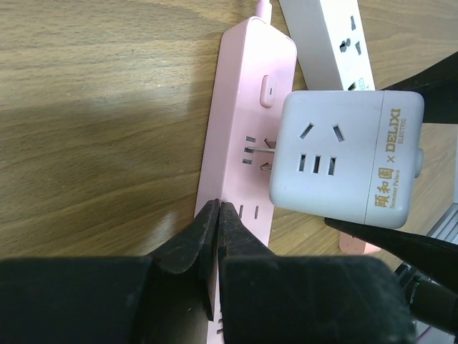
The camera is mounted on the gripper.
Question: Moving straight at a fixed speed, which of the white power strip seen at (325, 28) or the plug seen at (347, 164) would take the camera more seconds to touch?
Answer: the white power strip

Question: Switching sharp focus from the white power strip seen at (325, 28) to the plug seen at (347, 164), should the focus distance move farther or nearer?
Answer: nearer

